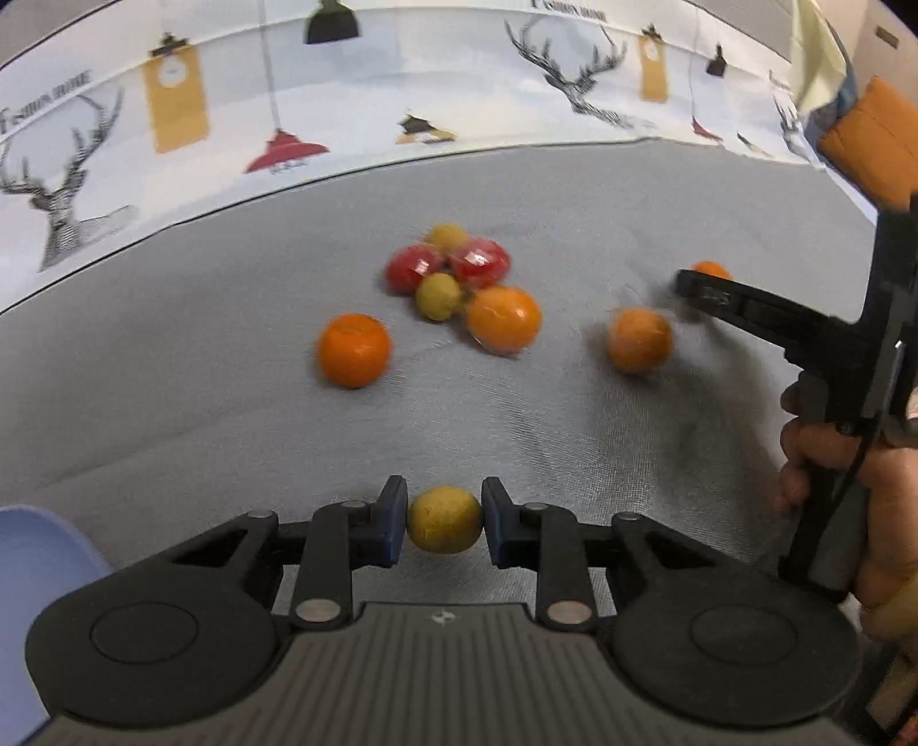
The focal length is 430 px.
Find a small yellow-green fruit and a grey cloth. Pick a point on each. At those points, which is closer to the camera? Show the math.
Small yellow-green fruit: at (445, 521), depth ≈ 12.4 cm
Grey cloth: at (517, 414), depth ≈ 20.6 cm
Comparison: 12.4 < 20.6
Answer: small yellow-green fruit
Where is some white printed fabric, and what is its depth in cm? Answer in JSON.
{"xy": [345, 115], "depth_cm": 36.2}
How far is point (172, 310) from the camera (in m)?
0.232
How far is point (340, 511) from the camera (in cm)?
9.8
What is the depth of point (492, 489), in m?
0.129
